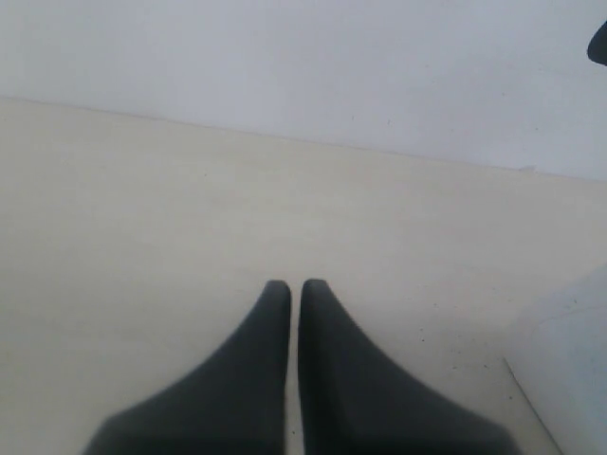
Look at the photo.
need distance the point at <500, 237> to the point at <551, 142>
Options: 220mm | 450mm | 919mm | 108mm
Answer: 220mm
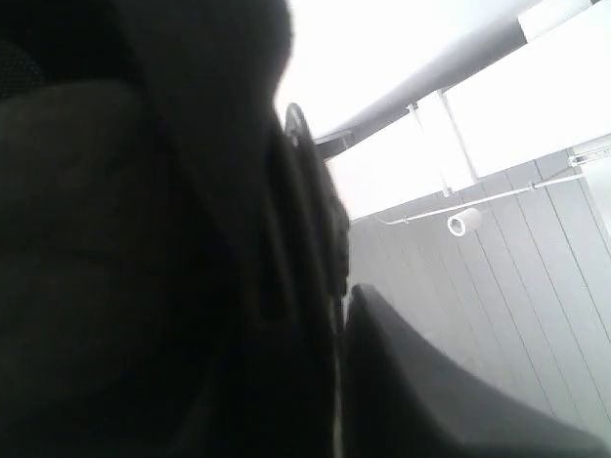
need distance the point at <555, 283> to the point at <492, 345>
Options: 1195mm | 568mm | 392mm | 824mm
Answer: 568mm
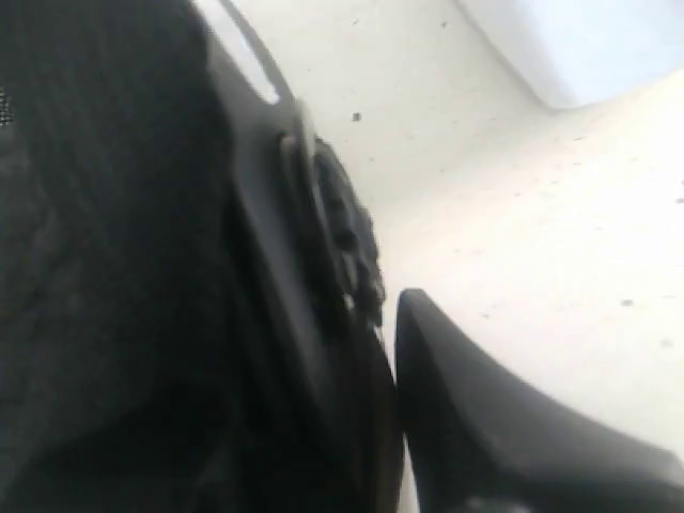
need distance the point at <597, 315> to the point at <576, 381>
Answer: 32mm
